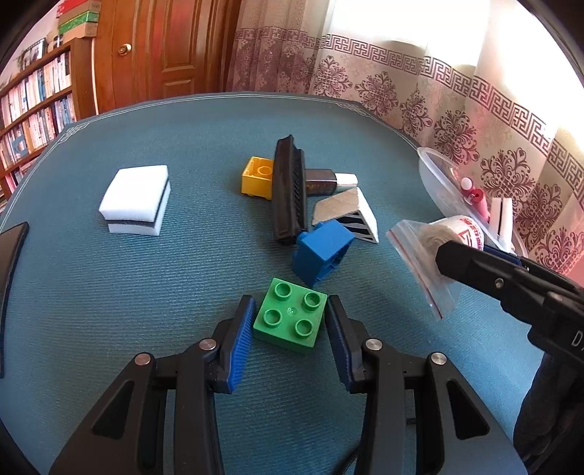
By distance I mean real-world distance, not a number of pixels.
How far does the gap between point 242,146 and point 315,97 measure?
0.36m

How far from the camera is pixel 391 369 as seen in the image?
6.3cm

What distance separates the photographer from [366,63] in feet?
1.42

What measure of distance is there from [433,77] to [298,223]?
43.5 cm

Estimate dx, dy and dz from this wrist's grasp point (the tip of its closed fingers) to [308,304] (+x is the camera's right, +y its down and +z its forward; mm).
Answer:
(10, -4, -19)

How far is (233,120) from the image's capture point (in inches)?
11.73

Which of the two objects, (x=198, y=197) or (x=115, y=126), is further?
(x=115, y=126)

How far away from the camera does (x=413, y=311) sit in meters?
0.14

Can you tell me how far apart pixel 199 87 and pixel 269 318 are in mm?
1346

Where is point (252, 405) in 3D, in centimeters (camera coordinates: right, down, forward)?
(-1.9, 8.3, 9.3)

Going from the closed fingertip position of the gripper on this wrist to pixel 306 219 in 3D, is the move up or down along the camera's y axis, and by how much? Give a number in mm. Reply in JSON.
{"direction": "up", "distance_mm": 53}

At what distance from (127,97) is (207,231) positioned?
4.250 feet

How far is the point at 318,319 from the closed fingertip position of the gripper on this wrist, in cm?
2.6

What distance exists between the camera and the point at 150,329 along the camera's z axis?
0.11m

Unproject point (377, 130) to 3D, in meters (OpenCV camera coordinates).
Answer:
(0.175, -0.225, 0.379)

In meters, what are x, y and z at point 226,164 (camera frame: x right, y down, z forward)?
(-0.064, -0.083, 0.216)

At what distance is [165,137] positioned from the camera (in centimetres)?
24.5

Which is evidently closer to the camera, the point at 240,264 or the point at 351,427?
the point at 351,427

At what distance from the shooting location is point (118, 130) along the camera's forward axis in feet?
0.84

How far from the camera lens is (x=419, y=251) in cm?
10.8

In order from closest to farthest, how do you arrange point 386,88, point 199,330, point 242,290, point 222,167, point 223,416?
point 223,416 → point 199,330 → point 242,290 → point 222,167 → point 386,88

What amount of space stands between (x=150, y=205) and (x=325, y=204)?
0.14 meters

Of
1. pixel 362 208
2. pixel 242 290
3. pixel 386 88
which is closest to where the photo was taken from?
pixel 242 290

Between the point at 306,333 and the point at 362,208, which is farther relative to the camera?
the point at 362,208

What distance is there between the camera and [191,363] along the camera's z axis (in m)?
0.07

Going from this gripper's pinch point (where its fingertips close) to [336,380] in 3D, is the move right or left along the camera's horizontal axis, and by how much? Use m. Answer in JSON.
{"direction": "right", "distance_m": 0.027}

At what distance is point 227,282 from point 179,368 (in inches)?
2.98
